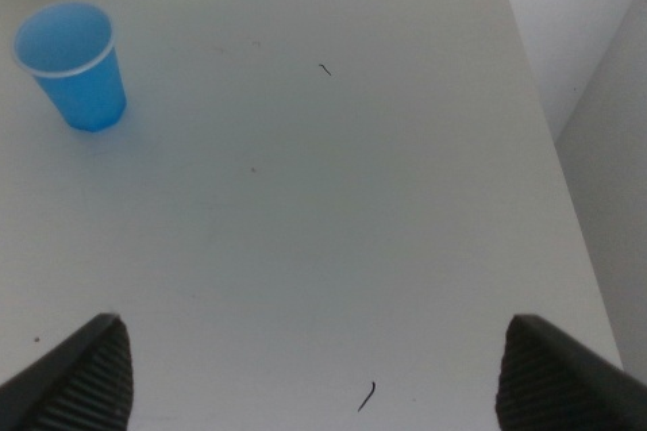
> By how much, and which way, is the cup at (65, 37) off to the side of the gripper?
Roughly 0.171 m left for the cup at (65, 37).
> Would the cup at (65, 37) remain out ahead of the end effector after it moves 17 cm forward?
Yes
